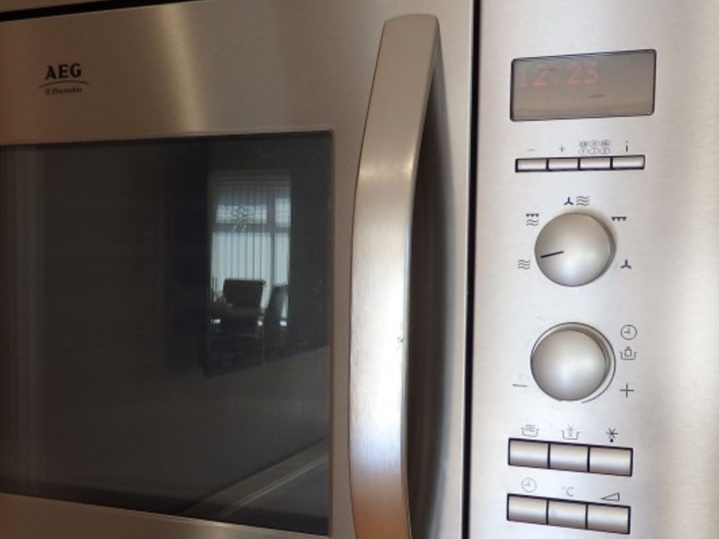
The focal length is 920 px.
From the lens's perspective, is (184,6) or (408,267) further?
(184,6)

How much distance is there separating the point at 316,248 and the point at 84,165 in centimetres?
19

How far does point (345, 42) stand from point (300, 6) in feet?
0.13

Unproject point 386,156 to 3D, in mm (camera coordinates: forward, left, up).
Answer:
(505, -14, 61)

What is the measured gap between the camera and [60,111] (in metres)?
0.64

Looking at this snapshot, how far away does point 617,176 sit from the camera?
517 mm

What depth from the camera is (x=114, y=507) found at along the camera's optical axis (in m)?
0.63

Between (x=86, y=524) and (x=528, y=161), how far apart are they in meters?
0.39

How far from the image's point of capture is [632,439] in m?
0.51

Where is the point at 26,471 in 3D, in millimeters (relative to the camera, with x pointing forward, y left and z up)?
(665, 252, -153)

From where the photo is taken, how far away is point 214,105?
1.94 feet

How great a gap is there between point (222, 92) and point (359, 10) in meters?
0.10

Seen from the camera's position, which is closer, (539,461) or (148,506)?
(539,461)

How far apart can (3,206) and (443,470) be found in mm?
378

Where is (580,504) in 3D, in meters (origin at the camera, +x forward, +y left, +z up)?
(0.52, -0.12, -0.13)

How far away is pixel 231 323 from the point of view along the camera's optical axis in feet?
1.96

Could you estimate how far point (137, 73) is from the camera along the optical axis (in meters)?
0.62

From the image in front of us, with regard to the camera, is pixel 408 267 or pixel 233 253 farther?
pixel 233 253

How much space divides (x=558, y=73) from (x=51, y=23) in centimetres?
35

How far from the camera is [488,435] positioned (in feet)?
1.76

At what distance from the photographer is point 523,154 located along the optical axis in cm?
53
